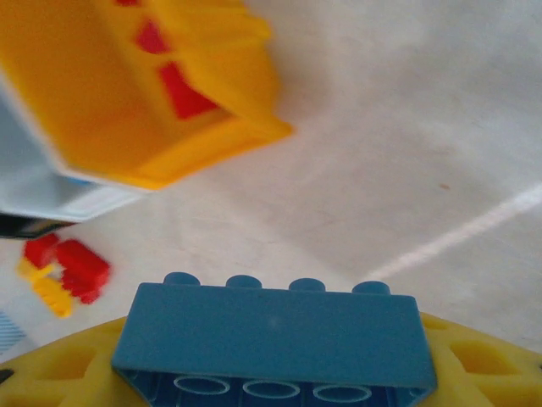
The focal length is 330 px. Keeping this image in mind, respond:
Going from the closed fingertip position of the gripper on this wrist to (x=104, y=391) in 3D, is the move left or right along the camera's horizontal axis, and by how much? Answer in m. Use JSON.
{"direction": "left", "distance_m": 0.032}

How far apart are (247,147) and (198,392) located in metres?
0.135

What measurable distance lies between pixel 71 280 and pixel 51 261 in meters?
0.059

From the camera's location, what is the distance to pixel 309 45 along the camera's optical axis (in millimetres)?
178

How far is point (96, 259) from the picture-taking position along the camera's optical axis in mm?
386

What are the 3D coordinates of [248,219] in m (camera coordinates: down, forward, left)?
(0.011, 0.258, 0.014)

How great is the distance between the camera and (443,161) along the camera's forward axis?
0.577 feet

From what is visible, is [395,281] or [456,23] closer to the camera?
[456,23]

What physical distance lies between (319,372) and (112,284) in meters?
0.414

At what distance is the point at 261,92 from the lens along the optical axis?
0.175 metres

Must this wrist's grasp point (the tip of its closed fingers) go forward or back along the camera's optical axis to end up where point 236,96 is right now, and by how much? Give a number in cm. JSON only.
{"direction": "forward", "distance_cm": 5.2}

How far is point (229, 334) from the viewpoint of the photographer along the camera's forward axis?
0.216ft

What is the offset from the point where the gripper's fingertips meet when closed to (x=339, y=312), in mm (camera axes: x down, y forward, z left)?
(-13, -24, -13)

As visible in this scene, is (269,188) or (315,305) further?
(269,188)

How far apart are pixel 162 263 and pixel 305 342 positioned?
0.992 feet

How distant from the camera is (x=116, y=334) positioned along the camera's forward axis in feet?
0.255

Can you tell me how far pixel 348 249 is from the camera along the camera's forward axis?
0.230 meters

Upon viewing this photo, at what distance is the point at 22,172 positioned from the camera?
10.81 inches

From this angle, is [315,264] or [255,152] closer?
[255,152]

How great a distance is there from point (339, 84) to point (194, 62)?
8.7 centimetres

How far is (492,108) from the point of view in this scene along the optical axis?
15.5 cm

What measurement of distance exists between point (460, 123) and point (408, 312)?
5.18 inches

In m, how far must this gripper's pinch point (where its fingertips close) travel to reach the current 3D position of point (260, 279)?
0.195

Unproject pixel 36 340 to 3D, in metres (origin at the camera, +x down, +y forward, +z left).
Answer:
(0.286, 0.695, 0.485)

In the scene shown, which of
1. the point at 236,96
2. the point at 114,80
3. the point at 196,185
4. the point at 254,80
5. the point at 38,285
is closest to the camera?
the point at 236,96

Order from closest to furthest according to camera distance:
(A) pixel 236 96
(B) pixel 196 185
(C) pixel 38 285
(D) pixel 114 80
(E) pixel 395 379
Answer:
(E) pixel 395 379
(A) pixel 236 96
(D) pixel 114 80
(B) pixel 196 185
(C) pixel 38 285

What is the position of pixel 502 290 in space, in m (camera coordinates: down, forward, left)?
(0.051, 0.195, -0.139)
